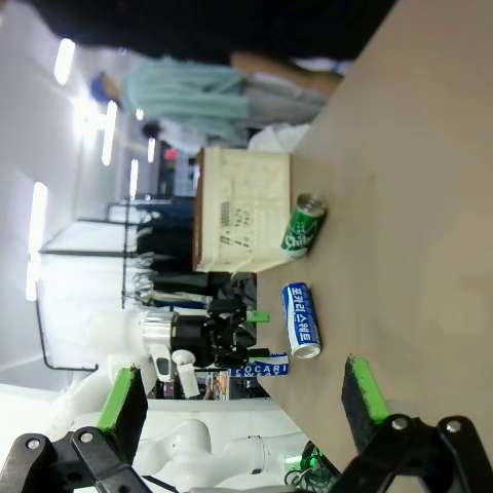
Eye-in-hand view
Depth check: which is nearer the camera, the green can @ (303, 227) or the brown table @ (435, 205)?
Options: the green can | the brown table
the brown table
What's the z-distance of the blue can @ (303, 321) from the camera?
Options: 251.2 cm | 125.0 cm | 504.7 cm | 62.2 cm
62.2 cm
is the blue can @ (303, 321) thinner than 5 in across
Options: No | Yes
Yes
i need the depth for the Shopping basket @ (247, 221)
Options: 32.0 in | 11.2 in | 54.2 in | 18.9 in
32.0 in
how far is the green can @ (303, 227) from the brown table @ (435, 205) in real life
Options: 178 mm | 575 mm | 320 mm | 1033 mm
320 mm
